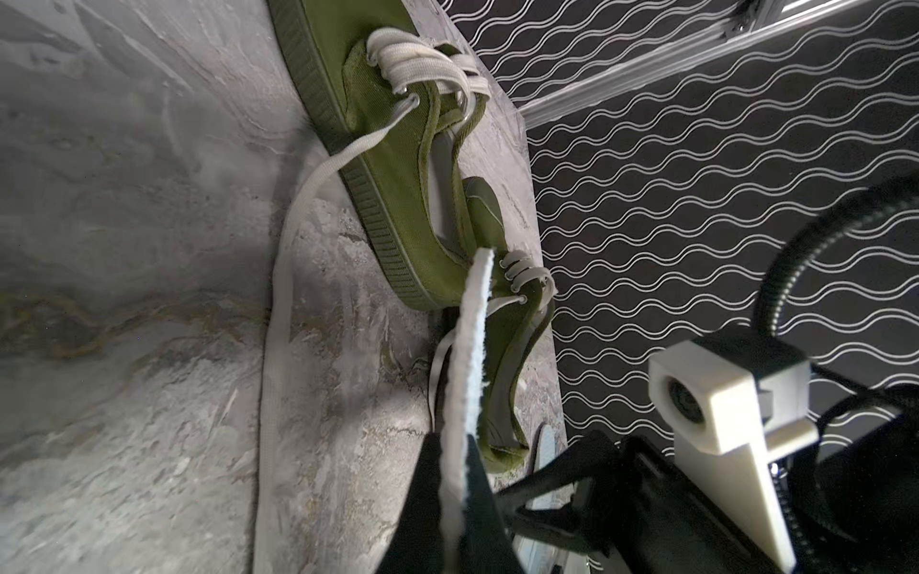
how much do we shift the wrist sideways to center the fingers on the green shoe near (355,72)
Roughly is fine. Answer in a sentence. The lateral move that lines the hand up with the green shoe near (355,72) is 2 in to the left.
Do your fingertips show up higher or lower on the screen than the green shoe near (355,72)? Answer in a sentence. In the image, the fingertips appear lower than the green shoe near (355,72).
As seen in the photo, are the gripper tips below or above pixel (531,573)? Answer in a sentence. In the photo, the gripper tips are above pixel (531,573).
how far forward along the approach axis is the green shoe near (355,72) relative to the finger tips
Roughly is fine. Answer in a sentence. The forward offset of the green shoe near (355,72) from the gripper's fingertips along the tool axis is 6 in.
